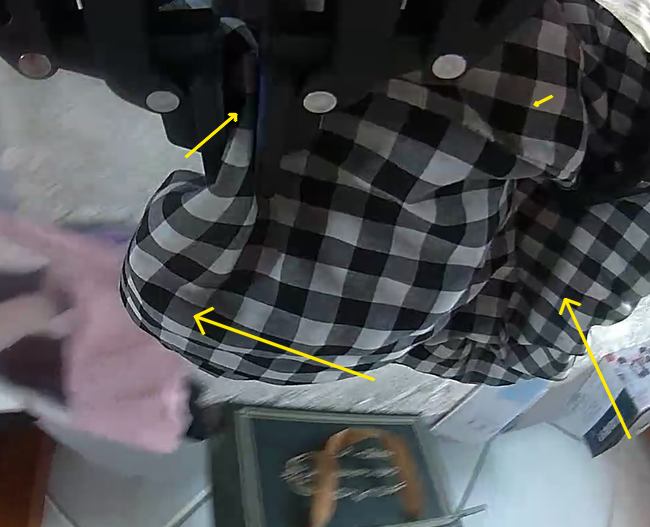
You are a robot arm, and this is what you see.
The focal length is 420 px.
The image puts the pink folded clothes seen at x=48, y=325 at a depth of 230 millimeters.
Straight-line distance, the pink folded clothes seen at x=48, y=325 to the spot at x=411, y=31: 270 millimeters.
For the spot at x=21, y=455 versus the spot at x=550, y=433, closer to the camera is the spot at x=21, y=455.
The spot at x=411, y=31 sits 70 millimeters from the camera.
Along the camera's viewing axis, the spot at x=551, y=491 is 738 millimeters out.
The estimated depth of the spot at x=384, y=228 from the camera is 136 millimeters.
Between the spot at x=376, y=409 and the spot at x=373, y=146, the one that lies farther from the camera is the spot at x=376, y=409.
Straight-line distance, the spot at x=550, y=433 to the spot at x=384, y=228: 1014 millimeters.
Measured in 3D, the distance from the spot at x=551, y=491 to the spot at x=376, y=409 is 605 millimeters.
